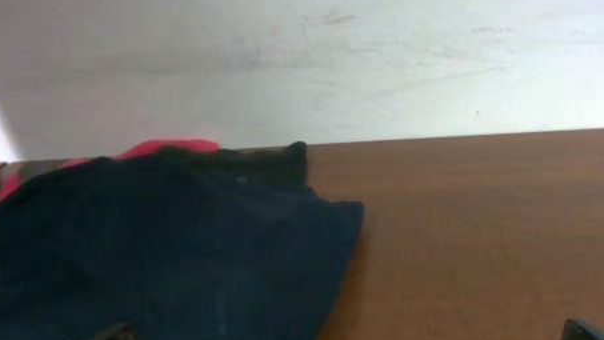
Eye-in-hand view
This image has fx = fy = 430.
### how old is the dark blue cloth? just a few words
can't tell from a photo

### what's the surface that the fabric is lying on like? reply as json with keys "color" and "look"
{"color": "brown", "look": "wood-like"}

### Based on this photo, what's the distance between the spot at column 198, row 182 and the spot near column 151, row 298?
0.160 metres

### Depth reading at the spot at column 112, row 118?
Looks like 0.663 metres.

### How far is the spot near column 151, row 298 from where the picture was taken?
Close to 0.308 metres.

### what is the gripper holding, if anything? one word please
nothing

